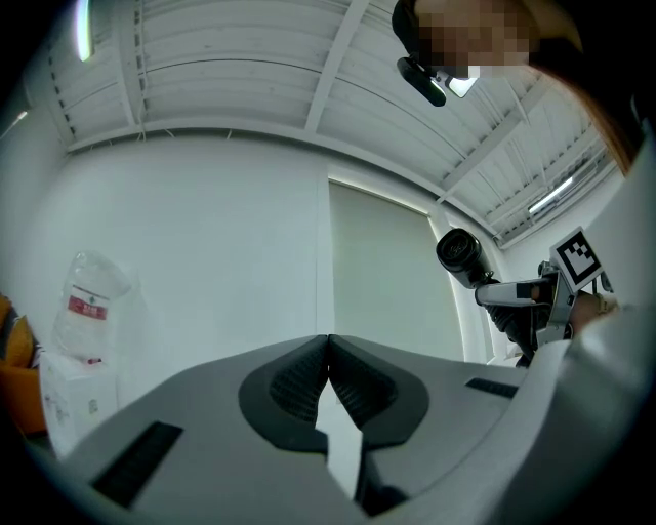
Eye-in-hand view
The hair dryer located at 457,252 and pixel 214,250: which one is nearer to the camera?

the hair dryer located at 457,252

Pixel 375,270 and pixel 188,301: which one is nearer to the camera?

pixel 188,301

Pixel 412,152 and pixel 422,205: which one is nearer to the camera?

pixel 412,152

